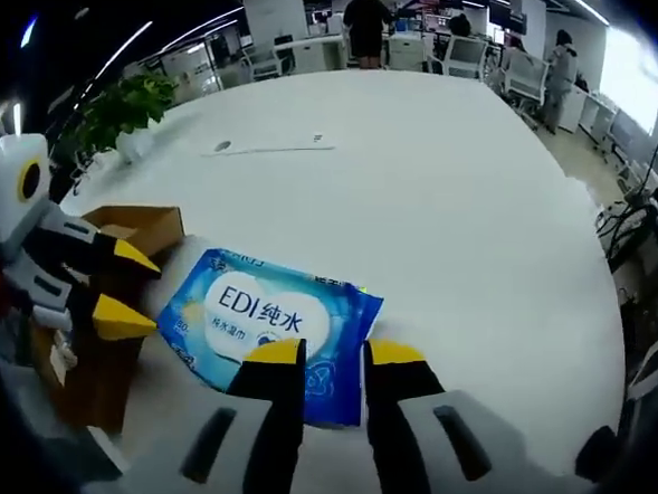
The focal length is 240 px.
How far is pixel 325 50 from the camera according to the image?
85.05 inches

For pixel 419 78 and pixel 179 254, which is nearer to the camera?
pixel 179 254

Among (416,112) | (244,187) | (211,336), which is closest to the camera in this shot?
(211,336)

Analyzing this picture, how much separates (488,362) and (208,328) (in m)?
0.236

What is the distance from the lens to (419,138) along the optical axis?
346 mm

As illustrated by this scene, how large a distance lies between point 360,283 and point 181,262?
0.735ft

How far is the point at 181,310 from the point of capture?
0.174 m

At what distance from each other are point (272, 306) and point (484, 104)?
0.673 m

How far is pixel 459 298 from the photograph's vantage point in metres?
0.187

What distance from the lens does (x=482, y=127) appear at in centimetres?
35.7

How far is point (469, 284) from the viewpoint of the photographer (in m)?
0.192

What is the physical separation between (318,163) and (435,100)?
381 millimetres

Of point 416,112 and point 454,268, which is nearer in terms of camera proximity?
point 454,268

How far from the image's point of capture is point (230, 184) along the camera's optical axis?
33.9 centimetres

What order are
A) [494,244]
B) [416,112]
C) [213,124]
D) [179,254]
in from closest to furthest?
1. [494,244]
2. [179,254]
3. [416,112]
4. [213,124]

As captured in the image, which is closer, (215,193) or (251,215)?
(251,215)

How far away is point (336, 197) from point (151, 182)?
457mm

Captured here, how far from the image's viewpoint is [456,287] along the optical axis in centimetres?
19.3

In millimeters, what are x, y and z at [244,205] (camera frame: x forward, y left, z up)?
(303, 116, 56)

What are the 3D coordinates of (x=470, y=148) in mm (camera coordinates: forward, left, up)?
(316, -238, 163)

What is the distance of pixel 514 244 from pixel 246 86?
1.070m

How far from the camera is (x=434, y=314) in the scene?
0.602 feet

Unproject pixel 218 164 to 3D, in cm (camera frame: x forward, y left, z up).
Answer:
(38.9, 20.9, 15.2)
